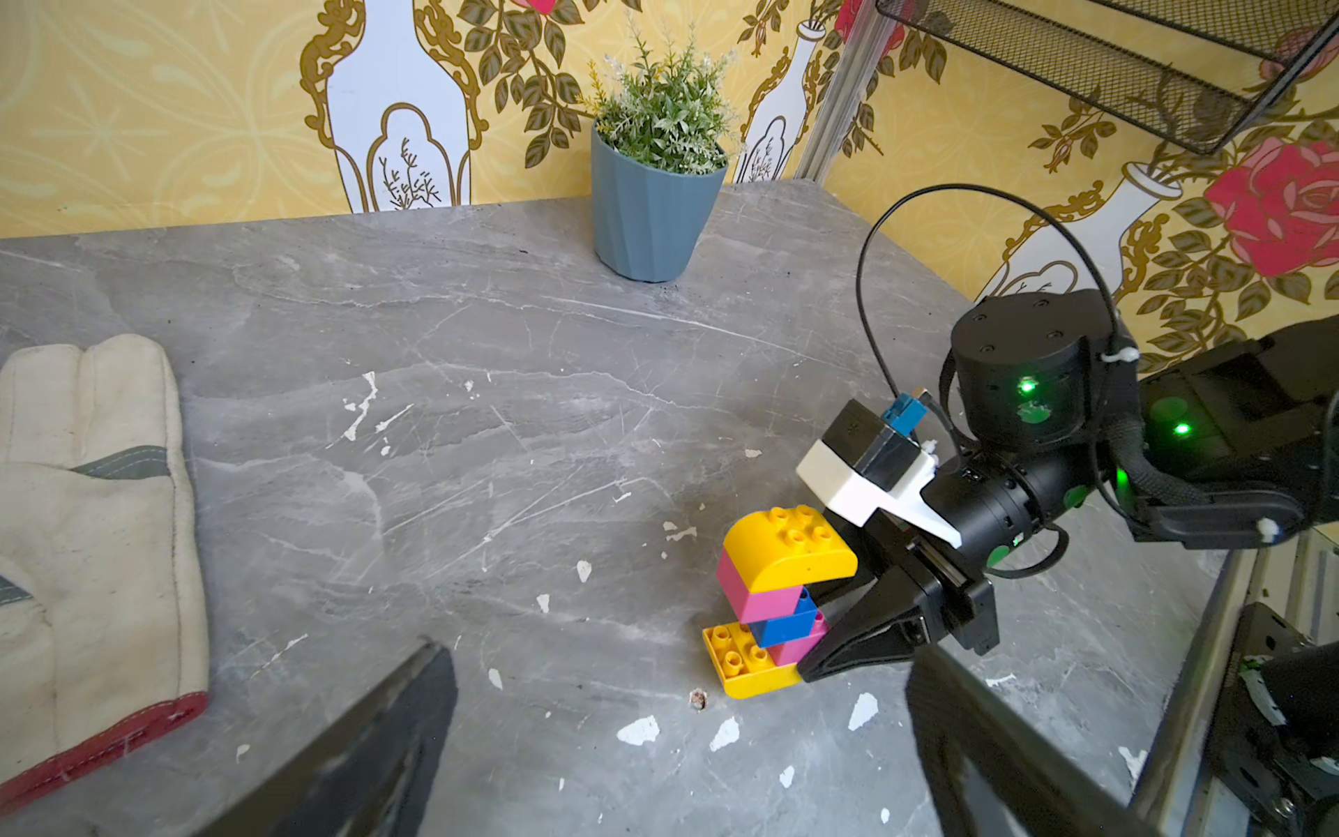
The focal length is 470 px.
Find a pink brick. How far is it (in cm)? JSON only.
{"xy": [755, 605], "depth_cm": 21.4}
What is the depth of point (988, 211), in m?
0.693
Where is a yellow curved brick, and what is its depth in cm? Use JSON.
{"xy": [783, 545], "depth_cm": 21.0}
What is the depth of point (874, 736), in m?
0.277
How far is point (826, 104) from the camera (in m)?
0.803
